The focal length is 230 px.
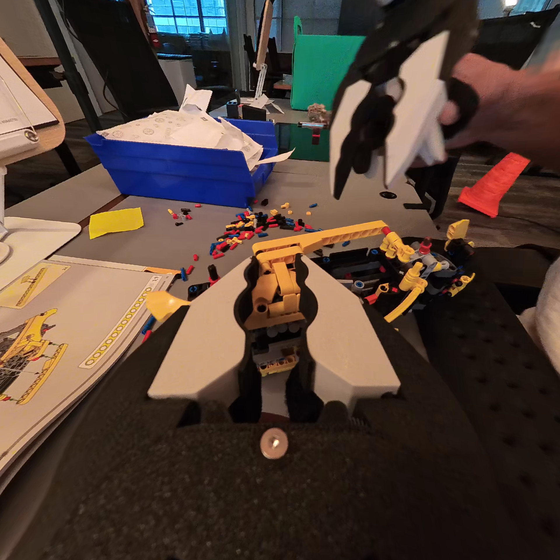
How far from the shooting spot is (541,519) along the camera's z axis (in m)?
0.138

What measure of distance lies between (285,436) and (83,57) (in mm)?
5649

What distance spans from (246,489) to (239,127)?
61.5 centimetres

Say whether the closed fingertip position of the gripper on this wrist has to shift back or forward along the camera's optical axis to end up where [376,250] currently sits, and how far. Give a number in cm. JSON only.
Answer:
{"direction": "forward", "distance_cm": 2.8}

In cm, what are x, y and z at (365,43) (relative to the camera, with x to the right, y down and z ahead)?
(7.2, -19.8, 19.6)

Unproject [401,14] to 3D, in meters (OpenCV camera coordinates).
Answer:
(0.091, -0.199, 0.176)

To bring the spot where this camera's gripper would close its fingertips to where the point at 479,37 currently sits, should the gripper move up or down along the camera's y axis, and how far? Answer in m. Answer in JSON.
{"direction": "up", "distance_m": 0.858}

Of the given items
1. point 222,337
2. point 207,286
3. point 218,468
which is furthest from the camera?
point 207,286

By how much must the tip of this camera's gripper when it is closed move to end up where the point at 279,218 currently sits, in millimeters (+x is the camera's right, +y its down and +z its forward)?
(0, -93, 258)

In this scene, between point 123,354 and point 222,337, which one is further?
point 123,354

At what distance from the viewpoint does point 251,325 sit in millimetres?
138

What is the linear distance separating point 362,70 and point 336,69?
1129mm

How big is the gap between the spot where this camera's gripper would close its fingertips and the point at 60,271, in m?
0.326

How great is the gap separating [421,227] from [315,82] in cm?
105.1

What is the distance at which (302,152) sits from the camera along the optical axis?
69.1cm

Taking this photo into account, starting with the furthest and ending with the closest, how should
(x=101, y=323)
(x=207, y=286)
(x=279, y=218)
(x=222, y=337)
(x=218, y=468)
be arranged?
(x=279, y=218) → (x=101, y=323) → (x=207, y=286) → (x=222, y=337) → (x=218, y=468)

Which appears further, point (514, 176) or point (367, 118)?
point (514, 176)

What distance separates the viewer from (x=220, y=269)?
31.9cm

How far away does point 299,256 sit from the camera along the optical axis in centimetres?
13.2

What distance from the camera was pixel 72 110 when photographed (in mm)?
3505

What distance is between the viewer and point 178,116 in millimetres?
484

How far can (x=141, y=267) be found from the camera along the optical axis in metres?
0.319

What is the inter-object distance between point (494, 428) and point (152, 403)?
23.2cm

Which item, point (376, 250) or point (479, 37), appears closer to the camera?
point (376, 250)

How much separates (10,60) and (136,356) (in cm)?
45.1

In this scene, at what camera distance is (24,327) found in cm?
24.5

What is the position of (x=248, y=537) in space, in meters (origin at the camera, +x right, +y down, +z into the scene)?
(-0.005, 0.042, 0.038)
